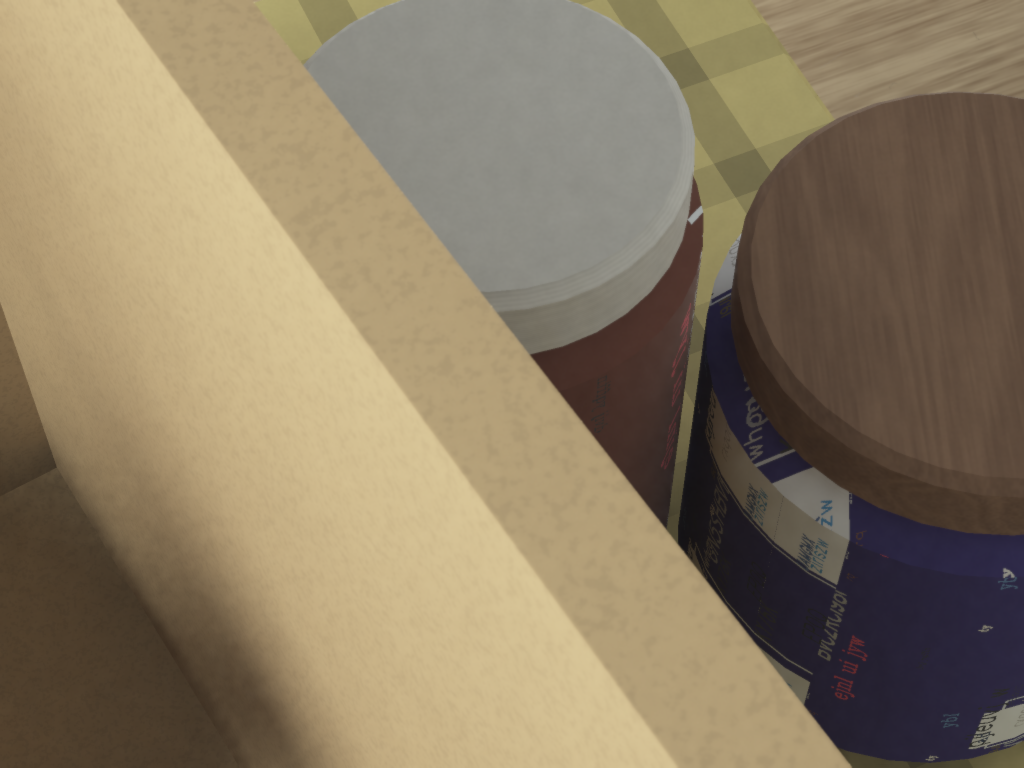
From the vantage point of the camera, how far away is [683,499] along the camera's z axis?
1.265ft

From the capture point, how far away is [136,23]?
0.182 meters

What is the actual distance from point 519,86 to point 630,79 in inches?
0.63

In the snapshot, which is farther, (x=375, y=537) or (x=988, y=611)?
(x=988, y=611)

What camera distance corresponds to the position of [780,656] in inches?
14.21

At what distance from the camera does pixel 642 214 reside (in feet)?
0.950

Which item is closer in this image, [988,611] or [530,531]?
[530,531]

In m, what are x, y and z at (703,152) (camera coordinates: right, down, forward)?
(0.042, -0.051, 0.459)

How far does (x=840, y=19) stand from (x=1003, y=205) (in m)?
1.070

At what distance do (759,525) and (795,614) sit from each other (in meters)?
0.019

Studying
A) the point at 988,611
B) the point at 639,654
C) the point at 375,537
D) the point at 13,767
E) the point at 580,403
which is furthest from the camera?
the point at 13,767

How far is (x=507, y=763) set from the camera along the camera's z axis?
0.189 m

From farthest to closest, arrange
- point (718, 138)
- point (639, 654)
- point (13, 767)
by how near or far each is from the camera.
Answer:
point (718, 138), point (13, 767), point (639, 654)

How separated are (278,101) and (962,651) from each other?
0.196 metres

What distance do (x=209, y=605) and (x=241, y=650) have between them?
1.1 cm

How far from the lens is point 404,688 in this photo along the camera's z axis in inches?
8.40

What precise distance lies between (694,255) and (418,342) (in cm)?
15.1

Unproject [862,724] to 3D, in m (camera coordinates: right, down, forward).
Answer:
(0.061, 0.059, 0.365)

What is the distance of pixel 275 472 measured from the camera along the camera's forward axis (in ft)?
0.721

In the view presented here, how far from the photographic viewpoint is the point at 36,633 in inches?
15.39

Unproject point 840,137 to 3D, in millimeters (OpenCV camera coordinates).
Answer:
(53, -40, 338)

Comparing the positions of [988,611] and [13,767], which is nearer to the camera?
[988,611]

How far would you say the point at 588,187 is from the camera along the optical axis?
29.2 centimetres
